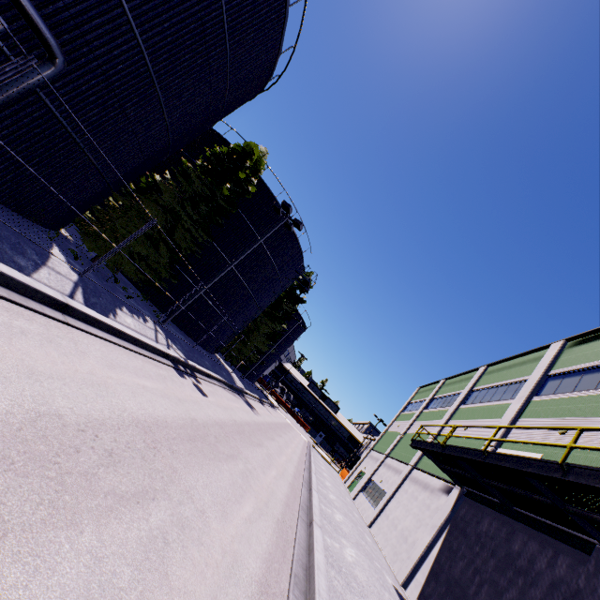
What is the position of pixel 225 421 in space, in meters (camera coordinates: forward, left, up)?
(11.33, 2.81, -4.58)

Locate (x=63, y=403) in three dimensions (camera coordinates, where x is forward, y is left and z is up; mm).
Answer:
(4125, 3255, -1424)

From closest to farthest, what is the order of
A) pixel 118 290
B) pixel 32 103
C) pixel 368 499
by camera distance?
pixel 32 103
pixel 118 290
pixel 368 499

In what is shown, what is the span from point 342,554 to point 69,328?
37.2 feet

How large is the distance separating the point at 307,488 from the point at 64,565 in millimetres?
13071

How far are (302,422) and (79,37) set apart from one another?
7215cm

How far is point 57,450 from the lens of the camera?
3.37 metres

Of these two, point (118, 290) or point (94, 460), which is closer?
point (94, 460)

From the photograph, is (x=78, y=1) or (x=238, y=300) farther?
(x=238, y=300)

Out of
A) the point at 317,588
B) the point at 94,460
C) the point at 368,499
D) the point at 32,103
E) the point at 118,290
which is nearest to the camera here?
the point at 94,460

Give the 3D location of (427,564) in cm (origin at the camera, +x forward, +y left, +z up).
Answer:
(1287, -545, -1136)

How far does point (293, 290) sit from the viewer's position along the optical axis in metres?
39.8

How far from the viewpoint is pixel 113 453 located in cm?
417

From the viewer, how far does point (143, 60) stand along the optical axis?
29.8ft

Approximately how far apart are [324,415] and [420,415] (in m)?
52.6

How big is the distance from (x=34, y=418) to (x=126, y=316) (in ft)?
30.3

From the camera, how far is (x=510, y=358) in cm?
2133

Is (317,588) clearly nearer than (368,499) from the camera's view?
Yes

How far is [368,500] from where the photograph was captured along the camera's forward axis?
24969 millimetres

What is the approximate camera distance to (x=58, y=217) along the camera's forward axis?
11719 mm

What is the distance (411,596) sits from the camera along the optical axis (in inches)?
482

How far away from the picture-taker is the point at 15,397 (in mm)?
3479

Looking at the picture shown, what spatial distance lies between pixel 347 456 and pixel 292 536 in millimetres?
76406
